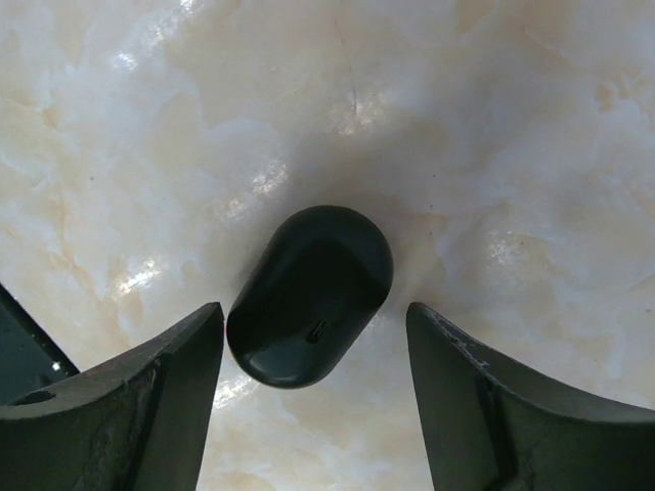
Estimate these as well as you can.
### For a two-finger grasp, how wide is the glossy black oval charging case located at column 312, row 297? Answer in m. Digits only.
0.038

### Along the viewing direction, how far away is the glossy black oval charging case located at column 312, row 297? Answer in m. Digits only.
0.130

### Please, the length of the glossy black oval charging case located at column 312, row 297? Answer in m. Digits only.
0.061

